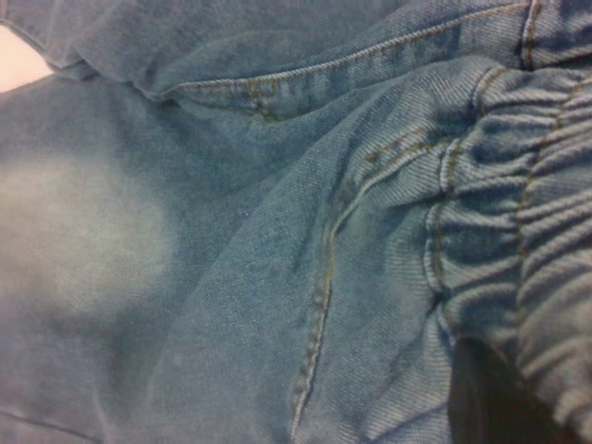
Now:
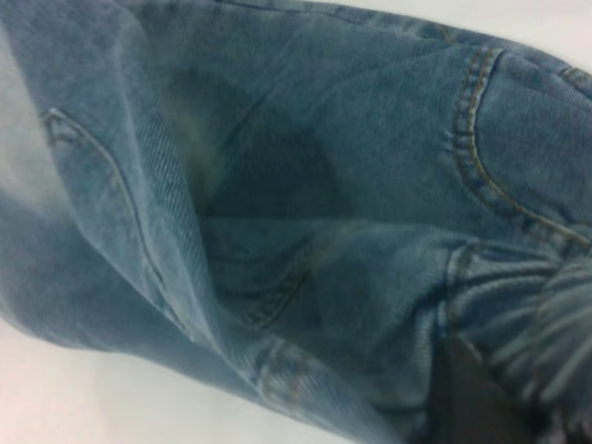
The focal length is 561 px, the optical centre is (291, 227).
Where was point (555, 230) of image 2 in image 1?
out of view
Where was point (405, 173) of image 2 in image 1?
out of view
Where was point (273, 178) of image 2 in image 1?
out of view
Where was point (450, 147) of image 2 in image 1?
out of view
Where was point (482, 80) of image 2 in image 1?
out of view
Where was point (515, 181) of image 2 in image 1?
out of view
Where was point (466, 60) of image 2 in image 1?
out of view
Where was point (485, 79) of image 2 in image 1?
out of view
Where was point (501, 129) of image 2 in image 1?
out of view
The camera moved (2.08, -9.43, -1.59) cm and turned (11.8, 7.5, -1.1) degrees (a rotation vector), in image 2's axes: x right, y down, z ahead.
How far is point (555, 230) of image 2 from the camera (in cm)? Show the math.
Same point in image 1: out of view, so can't triangulate
Depth by eye ≈ 23.2 cm
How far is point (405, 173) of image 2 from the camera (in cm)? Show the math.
Same point in image 1: out of view, so can't triangulate
Depth by eye ≈ 26.5 cm
